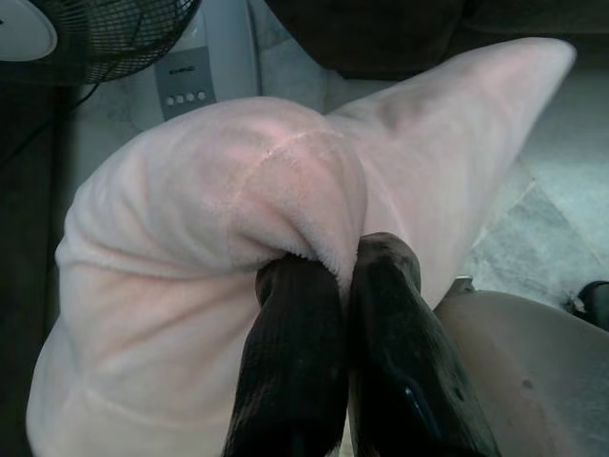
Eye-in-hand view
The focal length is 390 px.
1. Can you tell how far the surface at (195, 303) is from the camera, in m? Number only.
0.108
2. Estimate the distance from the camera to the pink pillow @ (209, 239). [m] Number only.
0.081
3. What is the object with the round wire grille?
An electric fan
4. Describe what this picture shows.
Two dark gripper fingers are pinching a soft, pale pink pillow-like item above a tiled floor, with part of a fan in the top left corner.
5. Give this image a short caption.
Black gripper holding soft pink fabric
